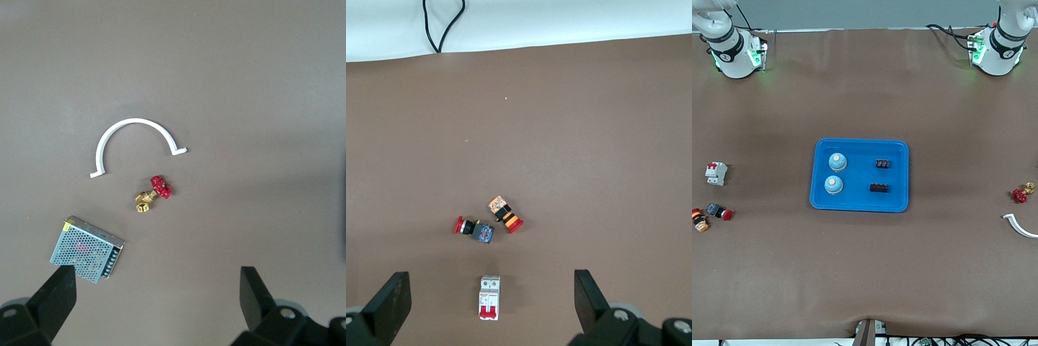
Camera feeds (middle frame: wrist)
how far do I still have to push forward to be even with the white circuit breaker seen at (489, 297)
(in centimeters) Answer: ~33.8cm.
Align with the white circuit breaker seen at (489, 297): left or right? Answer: Left.
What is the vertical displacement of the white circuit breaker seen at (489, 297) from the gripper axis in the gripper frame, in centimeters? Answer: Down 21.3cm.
